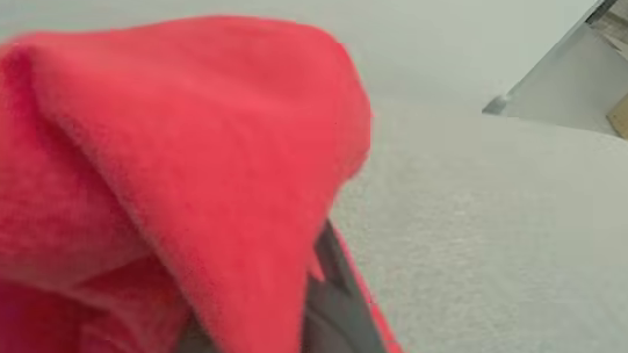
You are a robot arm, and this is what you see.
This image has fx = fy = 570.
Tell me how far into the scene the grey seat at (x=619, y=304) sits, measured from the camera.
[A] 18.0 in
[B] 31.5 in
A
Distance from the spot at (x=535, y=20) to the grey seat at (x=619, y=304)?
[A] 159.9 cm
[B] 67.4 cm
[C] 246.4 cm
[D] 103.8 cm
B
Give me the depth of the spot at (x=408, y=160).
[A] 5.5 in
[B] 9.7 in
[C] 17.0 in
C
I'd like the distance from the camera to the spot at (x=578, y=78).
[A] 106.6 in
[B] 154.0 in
A
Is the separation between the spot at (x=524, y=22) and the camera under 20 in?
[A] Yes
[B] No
B
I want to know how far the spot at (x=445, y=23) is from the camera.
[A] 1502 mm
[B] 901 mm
B
